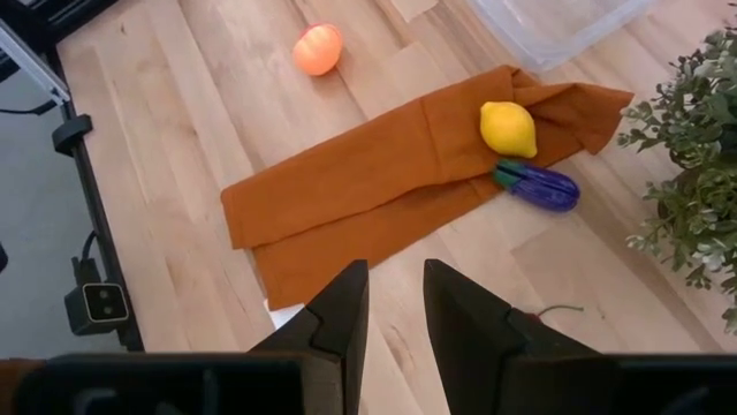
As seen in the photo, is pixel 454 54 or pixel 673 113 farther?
pixel 454 54

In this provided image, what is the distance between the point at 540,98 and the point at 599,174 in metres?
0.088

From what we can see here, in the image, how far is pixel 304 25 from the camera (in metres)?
0.452

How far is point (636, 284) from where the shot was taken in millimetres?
310

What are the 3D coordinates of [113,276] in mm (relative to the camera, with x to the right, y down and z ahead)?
(-292, 74, 428)

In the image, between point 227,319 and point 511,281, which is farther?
point 227,319

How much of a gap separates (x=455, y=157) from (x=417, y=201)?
0.055 meters

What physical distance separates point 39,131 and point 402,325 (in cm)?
56.8

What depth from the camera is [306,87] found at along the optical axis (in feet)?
1.411

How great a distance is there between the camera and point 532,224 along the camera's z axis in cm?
34.0

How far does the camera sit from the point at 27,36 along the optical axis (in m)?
0.525

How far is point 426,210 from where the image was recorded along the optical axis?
1.184 ft

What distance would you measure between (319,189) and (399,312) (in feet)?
0.481

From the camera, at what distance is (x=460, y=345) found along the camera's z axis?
0.079m

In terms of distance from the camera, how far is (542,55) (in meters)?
0.372

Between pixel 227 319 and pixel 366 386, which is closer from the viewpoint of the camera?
pixel 366 386

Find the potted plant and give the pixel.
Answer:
(691,185)

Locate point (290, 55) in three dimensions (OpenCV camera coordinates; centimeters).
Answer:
(-9.0, -18.7, 44.6)
